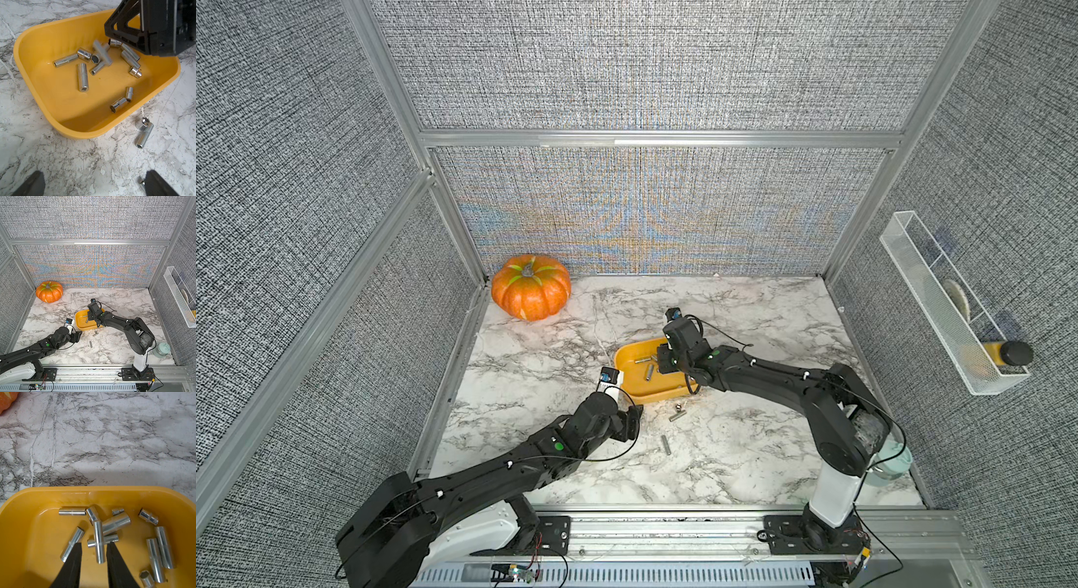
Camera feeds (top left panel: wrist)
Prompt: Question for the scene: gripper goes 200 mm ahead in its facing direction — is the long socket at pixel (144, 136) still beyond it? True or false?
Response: false

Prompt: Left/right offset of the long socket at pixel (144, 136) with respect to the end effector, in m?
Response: 0.082 right

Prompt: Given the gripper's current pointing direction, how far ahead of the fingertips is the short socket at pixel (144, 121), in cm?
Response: 11.7

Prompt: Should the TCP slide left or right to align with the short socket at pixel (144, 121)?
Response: right

